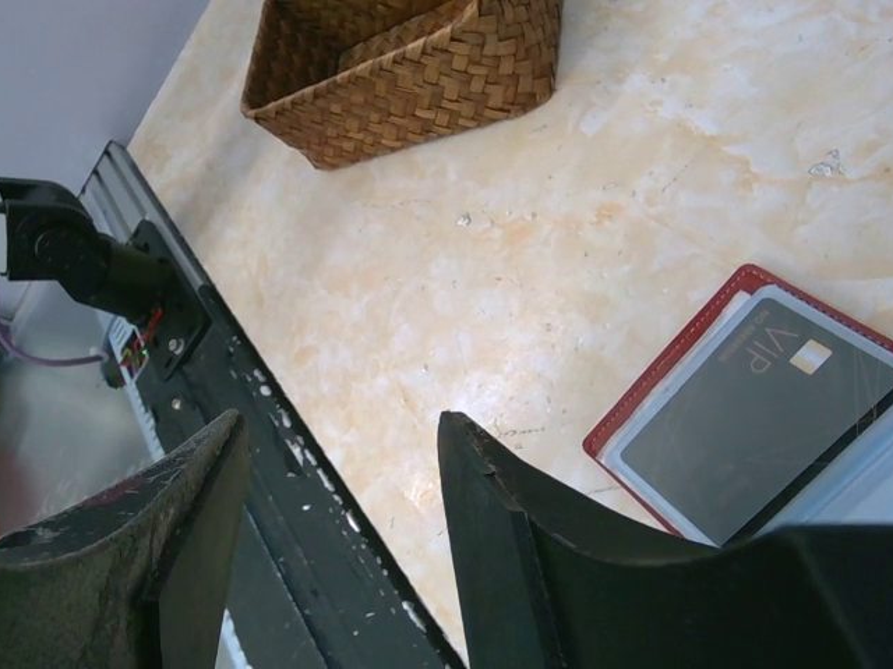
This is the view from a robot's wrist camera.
Which horizontal direction in the frame should the gripper slide to get away from the wicker basket @ (x=380, y=75)?
Answer:
Left.
Getting the wicker basket @ (x=380, y=75) to the black credit card means moving it which way on screen, right or left?
Answer:
Right.
versus the black credit card, is the wicker basket @ (x=380, y=75) farther or closer in camera depth?
Answer:
Farther.
